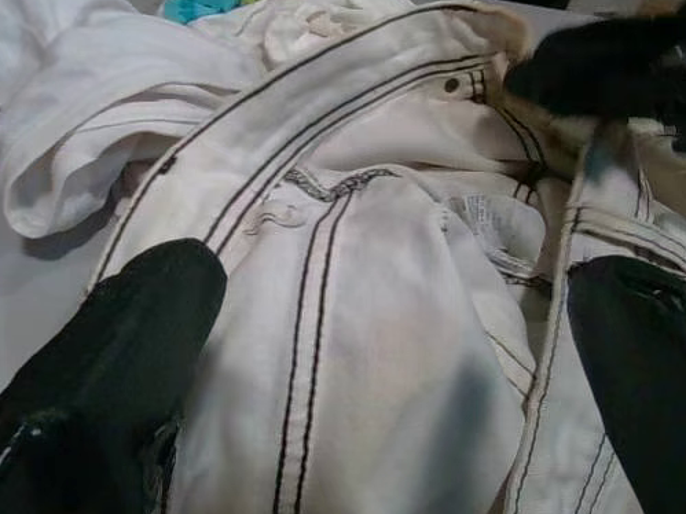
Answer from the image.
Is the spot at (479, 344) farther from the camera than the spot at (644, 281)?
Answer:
Yes
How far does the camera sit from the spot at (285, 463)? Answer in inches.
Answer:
6 in
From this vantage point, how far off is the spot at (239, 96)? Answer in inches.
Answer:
9 in
